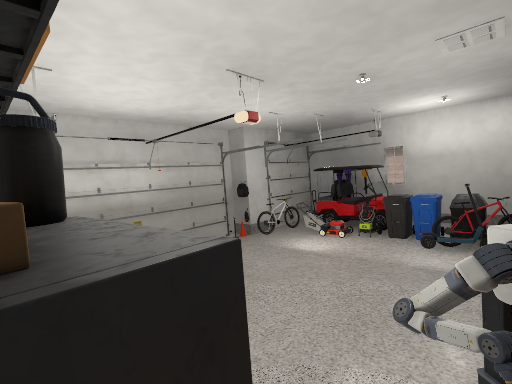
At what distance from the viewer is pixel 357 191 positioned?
32.326 ft

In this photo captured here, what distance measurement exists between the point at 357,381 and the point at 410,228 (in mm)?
5558

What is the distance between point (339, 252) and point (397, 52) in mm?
3917

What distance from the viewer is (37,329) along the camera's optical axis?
7.92 inches

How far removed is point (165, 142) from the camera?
7256mm

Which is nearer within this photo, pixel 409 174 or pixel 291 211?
pixel 409 174

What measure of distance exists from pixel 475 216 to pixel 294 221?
5.423 meters

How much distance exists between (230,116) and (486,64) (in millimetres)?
4439

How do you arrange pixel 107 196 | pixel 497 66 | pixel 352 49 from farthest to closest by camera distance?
1. pixel 107 196
2. pixel 497 66
3. pixel 352 49

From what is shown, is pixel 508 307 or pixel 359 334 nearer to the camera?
pixel 508 307

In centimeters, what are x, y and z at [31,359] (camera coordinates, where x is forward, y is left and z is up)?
(19.8, 16.3, -12.2)

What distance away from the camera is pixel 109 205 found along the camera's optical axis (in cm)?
614.3

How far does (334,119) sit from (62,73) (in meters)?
6.939

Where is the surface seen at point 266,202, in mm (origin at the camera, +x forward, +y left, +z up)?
(9124, -352, -352)

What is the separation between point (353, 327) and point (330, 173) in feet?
26.328

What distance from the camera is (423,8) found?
9.294 ft

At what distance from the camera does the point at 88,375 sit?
0.224 m

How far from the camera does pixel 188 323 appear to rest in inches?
11.59

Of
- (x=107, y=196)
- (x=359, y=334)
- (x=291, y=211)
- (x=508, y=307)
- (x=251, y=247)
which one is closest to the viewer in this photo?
(x=508, y=307)

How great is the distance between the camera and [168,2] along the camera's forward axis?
243.3cm

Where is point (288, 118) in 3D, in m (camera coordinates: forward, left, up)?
(7.747, -0.924, 2.089)

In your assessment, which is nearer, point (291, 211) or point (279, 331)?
point (279, 331)

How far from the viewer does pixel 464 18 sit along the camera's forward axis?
309.3 centimetres
